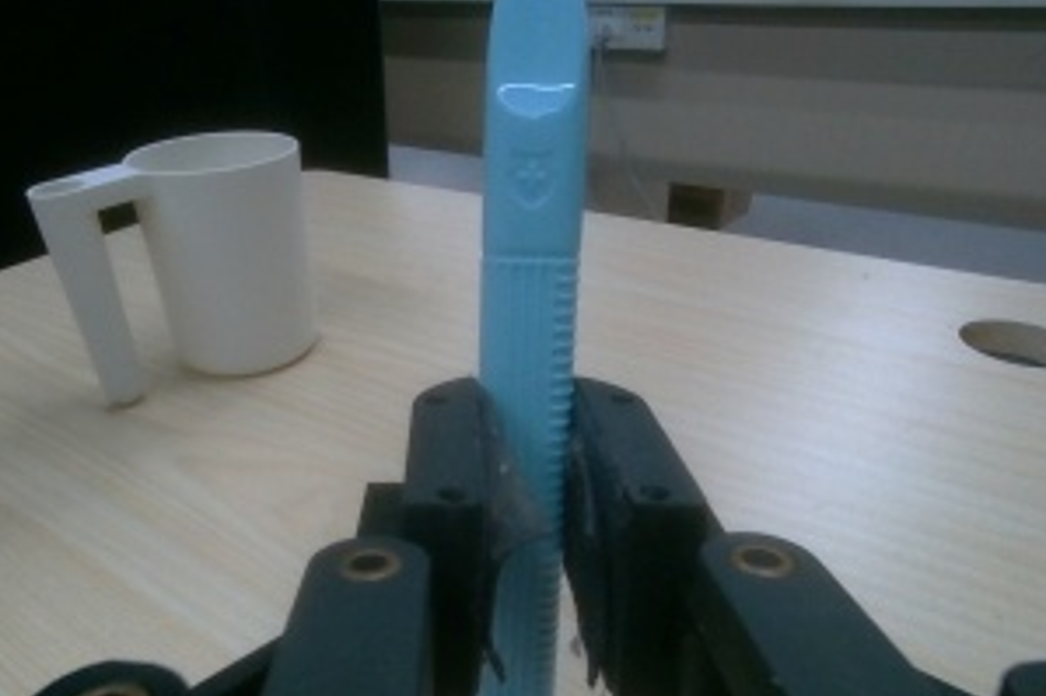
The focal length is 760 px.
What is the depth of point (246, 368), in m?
0.357
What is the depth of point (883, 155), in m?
1.459
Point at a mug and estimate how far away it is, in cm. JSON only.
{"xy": [211, 187], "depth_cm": 30.8}
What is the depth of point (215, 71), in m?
1.091
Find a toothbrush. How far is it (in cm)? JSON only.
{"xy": [540, 19], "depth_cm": 7.7}
